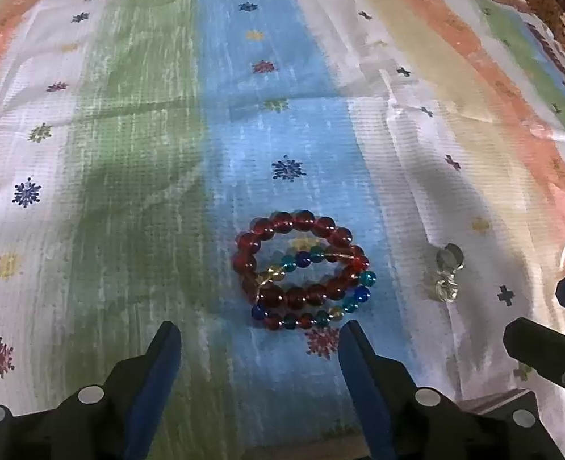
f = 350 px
From the camera, the striped cloth located at (x=139, y=125) is more distant than the spot at (x=294, y=339) by 5 centimeters.
From the camera, the spot at (x=197, y=146) is more distant than the spot at (x=288, y=271) by 4 centimeters.
From the camera, the spot at (x=513, y=26) is more distant than the spot at (x=373, y=393) by 43 centimeters.
From the look of it, the spot at (x=304, y=302) is 20 centimeters from the camera.
The spot at (x=193, y=219) is at a depth of 21 centimeters.
